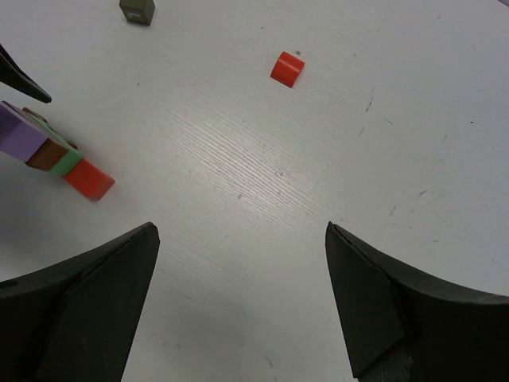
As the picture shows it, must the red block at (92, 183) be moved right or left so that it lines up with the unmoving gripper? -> right
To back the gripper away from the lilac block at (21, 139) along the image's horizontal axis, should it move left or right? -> right
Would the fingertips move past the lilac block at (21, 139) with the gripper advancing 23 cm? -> yes
